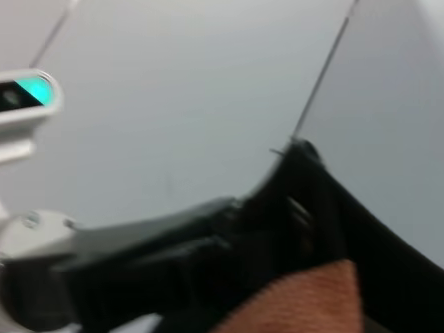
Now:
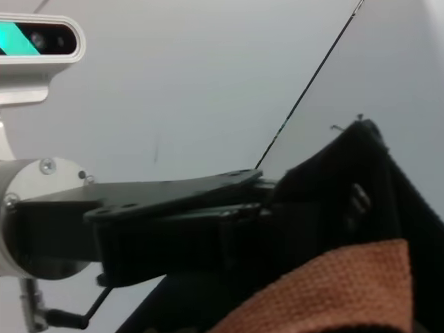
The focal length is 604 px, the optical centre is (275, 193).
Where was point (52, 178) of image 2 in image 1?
[37, 231]
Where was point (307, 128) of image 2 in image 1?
[315, 139]
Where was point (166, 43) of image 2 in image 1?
[165, 75]
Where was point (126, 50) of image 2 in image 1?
[127, 87]
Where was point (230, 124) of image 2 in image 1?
[238, 145]
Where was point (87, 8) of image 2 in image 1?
[84, 52]
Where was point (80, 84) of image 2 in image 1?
[86, 126]
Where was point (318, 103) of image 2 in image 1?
[323, 113]
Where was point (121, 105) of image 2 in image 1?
[128, 141]
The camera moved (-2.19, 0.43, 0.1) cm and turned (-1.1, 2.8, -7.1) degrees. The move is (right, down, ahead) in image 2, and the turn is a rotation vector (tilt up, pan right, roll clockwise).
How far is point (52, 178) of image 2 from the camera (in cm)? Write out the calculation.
In image 1: (37, 231)
Lens distortion: small
With the camera's turn undone = (37, 231) rotated by (1.1, -2.8, 7.1) degrees = (0, 188)
Parallax in x = 0 - 52 = -52 px
Pixels from centre = 0 - 275 = -275 px
Depth = (focal length * move right - pixels from centre * move ahead) / parallax = (604 * (-2.19) - (-275) * 0.1) / (-52) = (-1322.76 - (-27.5)) / (-52) = -1295.26 / (-52) = 24.9 cm
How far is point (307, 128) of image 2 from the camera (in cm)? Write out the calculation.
In image 1: (315, 139)
Lens distortion: small
With the camera's turn undone = (315, 139) rotated by (1.1, -2.8, 7.1) degrees = (293, 131)
Parallax in x = 293 - 307 = -14 px
Pixels from centre = 293 - 275 = 18 px
Depth = (focal length * move right - pixels from centre * move ahead) / parallax = (604 * (-2.19) - 18 * 0.1) / (-14) = (-1322.76 - 1.8) / (-14) = -1324.56 / (-14) = 94.6 cm
